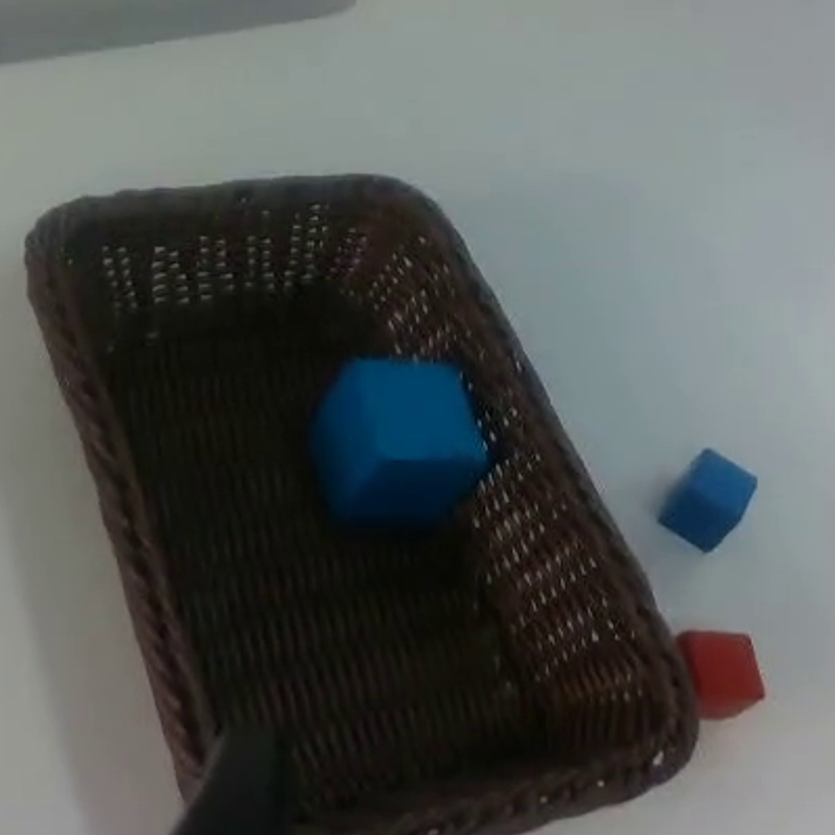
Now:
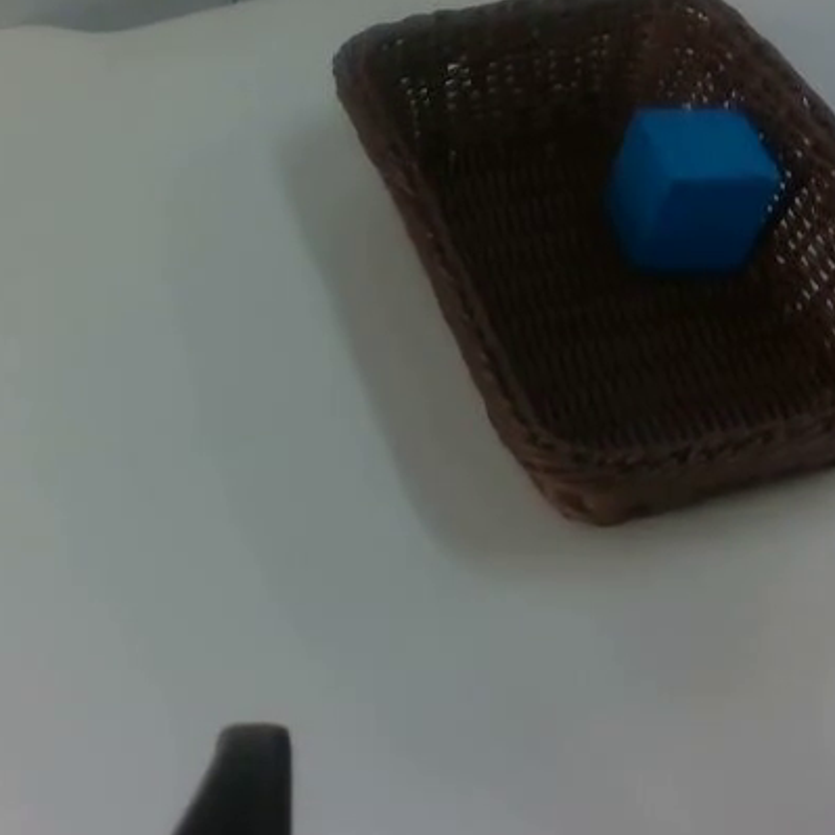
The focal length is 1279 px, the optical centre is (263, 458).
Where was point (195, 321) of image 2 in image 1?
out of view
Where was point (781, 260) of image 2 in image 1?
[477, 523]
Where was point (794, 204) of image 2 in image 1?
[495, 470]
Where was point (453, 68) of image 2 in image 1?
[160, 251]
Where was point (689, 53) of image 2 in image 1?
[406, 264]
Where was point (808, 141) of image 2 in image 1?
[516, 413]
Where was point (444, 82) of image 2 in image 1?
[150, 264]
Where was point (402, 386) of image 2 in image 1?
[79, 650]
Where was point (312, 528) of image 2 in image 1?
out of view
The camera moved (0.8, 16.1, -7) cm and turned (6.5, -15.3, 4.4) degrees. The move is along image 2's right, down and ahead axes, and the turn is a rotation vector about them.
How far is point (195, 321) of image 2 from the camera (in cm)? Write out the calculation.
Same point in image 1: out of view, so can't triangulate
Estimated depth ~ 57.8 cm
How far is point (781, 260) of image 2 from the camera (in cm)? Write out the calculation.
Same point in image 1: (477, 523)
Lens distortion: small
Corrected for the turn = (477, 523) rotated by (-6.5, 15.3, -4.4) degrees = (870, 650)
Parallax in y = 650 - 260 = 390 px
Pixels from centre = 650 - 458 = 192 px
Depth = (focal length * move down - pixels from centre * move ahead) / parallax = (1279 * 16.1 - 192 * (-7)) / 390 = (20591.9 - (-1344)) / 390 = 21935.9 / 390 = 56.2 cm
